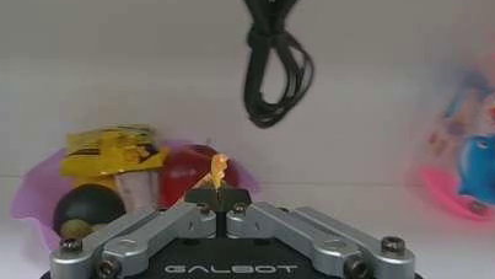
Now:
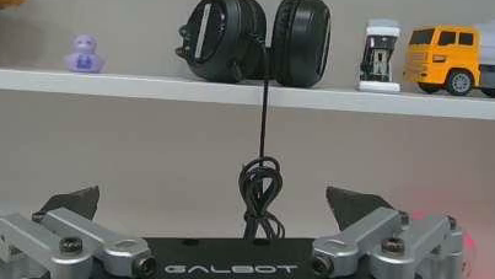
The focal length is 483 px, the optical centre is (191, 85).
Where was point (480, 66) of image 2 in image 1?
out of view
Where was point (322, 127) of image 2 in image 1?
out of view
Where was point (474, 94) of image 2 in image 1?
out of view
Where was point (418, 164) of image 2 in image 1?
out of view
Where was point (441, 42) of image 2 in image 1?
out of view
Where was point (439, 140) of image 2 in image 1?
out of view
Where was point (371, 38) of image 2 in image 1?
out of view
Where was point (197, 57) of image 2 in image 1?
out of view
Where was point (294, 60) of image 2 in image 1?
out of view
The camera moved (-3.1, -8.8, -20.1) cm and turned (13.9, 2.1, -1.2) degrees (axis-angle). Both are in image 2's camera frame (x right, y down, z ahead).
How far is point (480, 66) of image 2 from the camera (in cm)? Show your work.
In image 1: out of view, so can't triangulate
Estimated depth ≈ 59.2 cm
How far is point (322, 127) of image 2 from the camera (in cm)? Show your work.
In image 1: out of view, so can't triangulate
Estimated depth ≈ 71.0 cm
